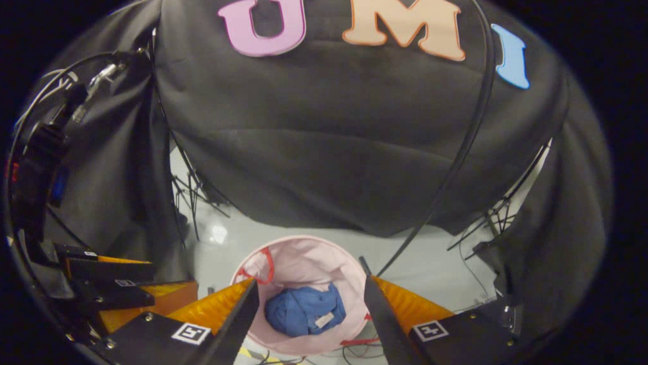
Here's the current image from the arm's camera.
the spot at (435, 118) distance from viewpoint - 0.524 m
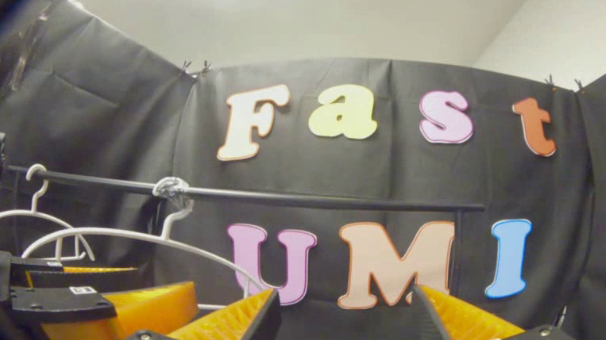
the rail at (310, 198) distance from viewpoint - 0.338 m
